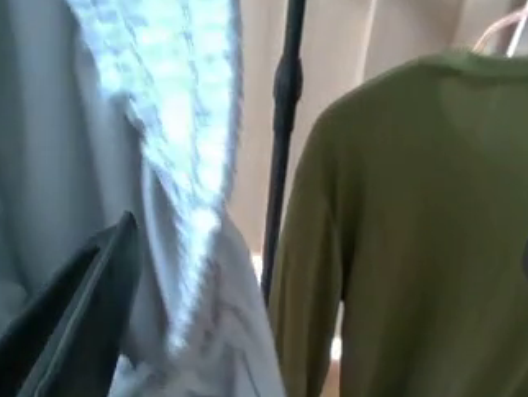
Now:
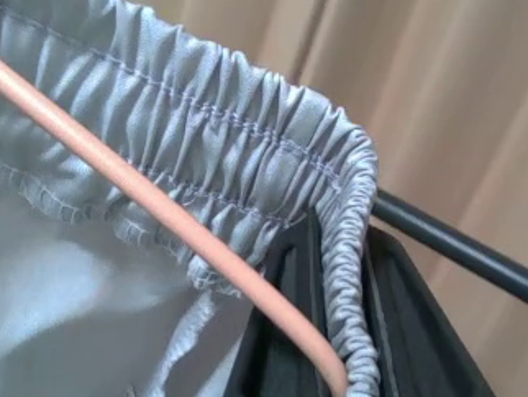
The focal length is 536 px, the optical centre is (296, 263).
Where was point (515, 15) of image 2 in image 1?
out of view
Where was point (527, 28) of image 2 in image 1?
out of view
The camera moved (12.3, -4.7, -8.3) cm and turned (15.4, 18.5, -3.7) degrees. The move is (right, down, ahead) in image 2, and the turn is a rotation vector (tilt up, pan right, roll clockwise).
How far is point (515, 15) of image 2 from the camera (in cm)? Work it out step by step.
Match in image 1: out of view, so can't triangulate
Estimated depth ≈ 50.5 cm
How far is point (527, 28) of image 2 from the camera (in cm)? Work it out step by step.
Match in image 1: out of view, so can't triangulate
Estimated depth ≈ 50.4 cm
